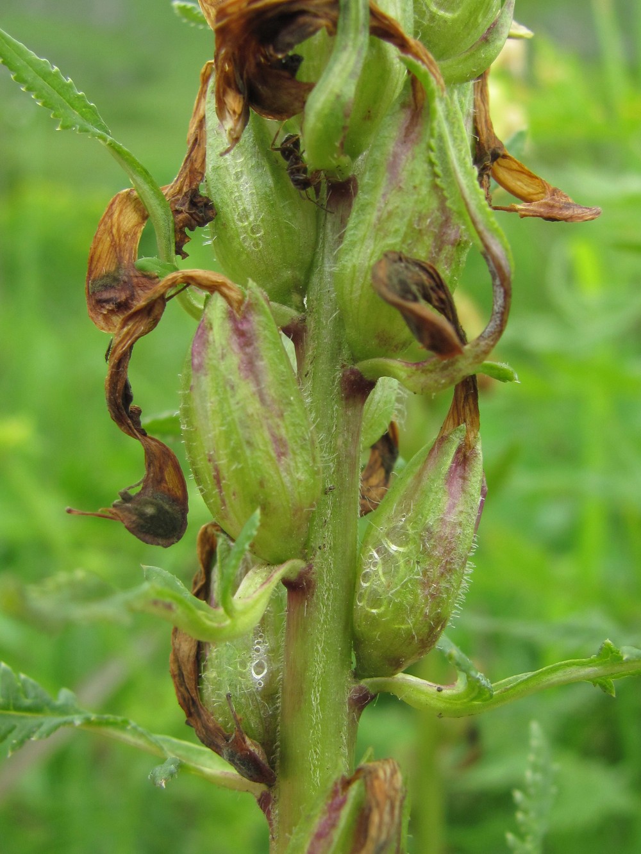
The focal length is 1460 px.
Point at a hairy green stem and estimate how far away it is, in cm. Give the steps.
Pixel: (330, 566)
Endpoints: (284, 847), (345, 197)
Apparent size = sqrt((345 - 284)^2 + (847 - 197)^2) = 653 px
Actual size ≈ 3.6 cm
Distance from the camera = focal length * actual size / apparent size = 1460 * 3.6 / 653 = 8.0 cm
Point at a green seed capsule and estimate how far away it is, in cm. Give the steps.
Pixel: (250, 428)
Endpoints: (220, 297), (276, 561)
Apparent size = sqrt((276 - 220)^2 + (561 - 297)^2) = 270 px
Actual size ≈ 1.4 cm
Distance from the camera = focal length * actual size / apparent size = 1460 * 1.4 / 270 = 7.6 cm
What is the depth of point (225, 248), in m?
0.08
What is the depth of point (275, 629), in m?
0.08
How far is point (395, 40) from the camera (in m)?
0.08
